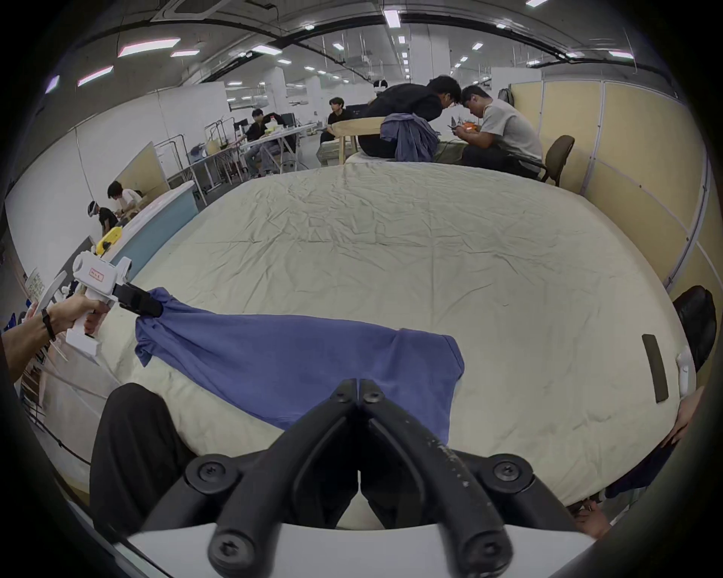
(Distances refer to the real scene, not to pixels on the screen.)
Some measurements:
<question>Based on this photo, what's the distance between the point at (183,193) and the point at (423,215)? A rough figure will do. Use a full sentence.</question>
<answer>Taking depth into account, the point at (183,193) and the point at (423,215) are 40 in apart.</answer>
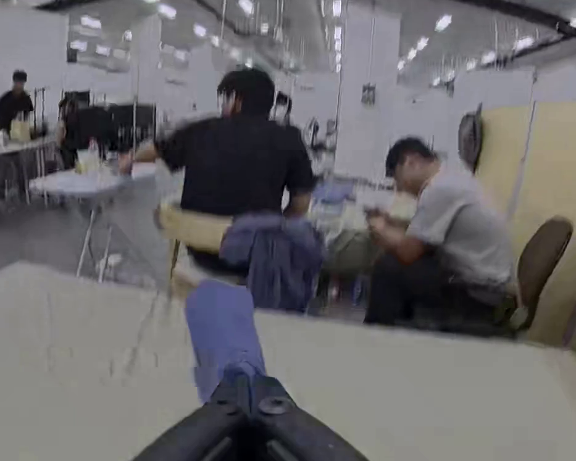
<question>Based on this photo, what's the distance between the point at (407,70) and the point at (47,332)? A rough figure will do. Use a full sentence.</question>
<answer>Taking depth into account, the point at (407,70) and the point at (47,332) are 272 in apart.</answer>
